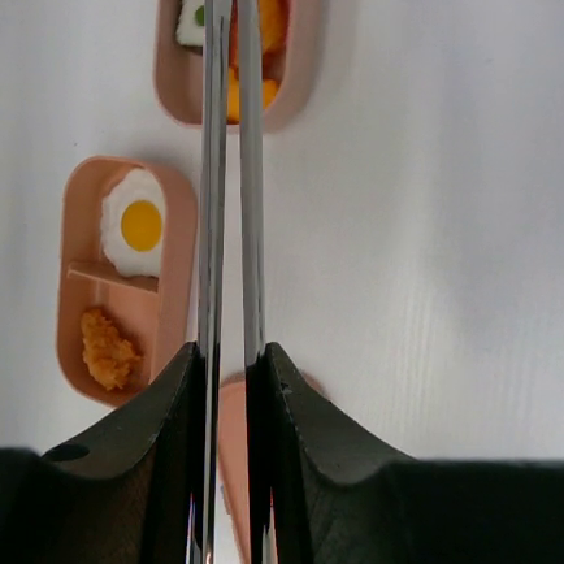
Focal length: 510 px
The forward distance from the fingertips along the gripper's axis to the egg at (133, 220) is 212mm.
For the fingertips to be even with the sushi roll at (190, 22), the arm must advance 275mm.
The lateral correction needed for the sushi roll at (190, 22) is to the left.
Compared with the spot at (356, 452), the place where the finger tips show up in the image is higher.
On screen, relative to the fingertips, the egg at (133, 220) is higher.
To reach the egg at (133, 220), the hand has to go left.
